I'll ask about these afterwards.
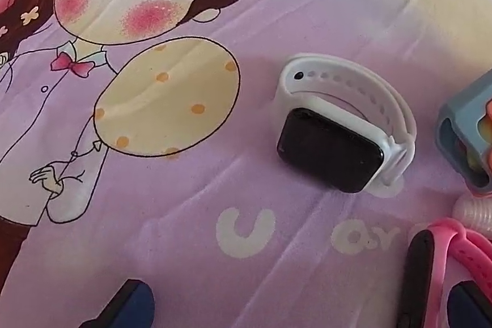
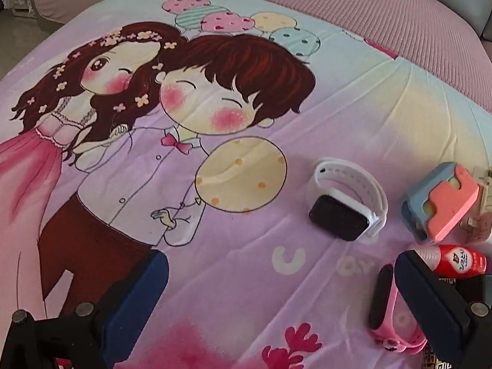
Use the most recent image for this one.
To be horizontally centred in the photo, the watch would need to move left.
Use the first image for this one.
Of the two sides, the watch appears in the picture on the right.
